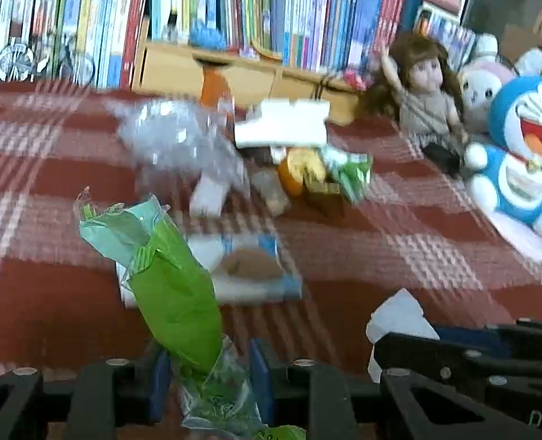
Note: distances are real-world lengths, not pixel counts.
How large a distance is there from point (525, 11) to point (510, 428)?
39.69 inches

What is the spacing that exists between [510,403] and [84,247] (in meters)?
0.258

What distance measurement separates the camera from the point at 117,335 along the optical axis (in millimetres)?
211

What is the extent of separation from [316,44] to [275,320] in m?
0.645

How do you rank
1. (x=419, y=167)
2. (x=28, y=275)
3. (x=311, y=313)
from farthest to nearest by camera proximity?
(x=419, y=167) > (x=311, y=313) > (x=28, y=275)

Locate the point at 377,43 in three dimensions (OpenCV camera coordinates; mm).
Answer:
(227, -363, 807)

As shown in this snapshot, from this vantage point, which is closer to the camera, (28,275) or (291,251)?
(28,275)

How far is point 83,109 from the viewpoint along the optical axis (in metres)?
0.509

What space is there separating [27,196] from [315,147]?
1.045ft

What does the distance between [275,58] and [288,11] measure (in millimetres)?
96

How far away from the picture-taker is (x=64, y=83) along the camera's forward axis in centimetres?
59.8

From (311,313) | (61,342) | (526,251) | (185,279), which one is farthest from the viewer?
(526,251)

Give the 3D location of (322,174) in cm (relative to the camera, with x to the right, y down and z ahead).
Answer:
(5.3, -4.8, 43.9)

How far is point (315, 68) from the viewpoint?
30.87 inches

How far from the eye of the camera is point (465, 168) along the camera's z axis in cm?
66.6

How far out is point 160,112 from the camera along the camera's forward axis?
15.32 inches

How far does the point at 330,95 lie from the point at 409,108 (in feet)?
0.509

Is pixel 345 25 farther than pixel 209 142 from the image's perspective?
Yes

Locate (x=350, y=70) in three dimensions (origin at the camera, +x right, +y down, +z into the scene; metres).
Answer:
(0.163, -0.295, 0.800)

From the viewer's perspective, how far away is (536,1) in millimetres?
710

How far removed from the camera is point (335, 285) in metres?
0.312

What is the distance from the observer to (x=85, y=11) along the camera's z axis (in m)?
0.626

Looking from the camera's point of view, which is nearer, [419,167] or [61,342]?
[61,342]
